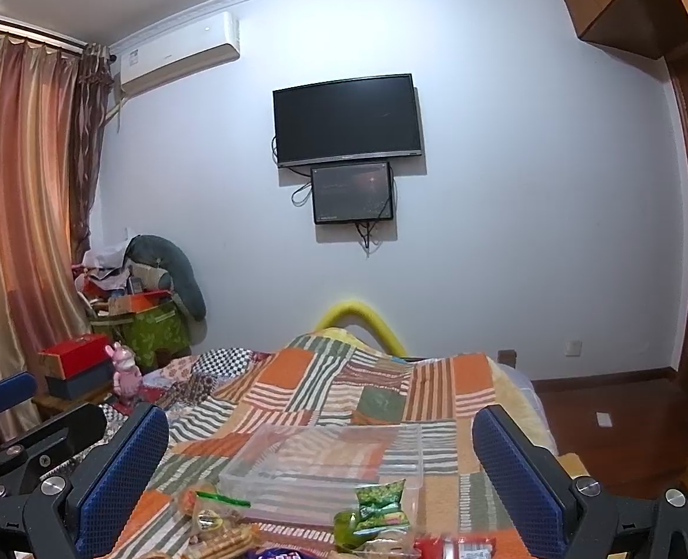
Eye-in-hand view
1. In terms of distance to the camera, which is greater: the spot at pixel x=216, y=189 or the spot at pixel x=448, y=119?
The spot at pixel x=216, y=189
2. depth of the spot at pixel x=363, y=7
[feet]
5.3 feet
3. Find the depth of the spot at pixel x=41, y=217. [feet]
4.9 feet
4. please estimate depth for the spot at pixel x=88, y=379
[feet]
3.4 feet
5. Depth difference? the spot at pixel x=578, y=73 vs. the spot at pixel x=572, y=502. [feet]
4.6 feet
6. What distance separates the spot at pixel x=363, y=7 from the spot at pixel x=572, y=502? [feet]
7.3 feet
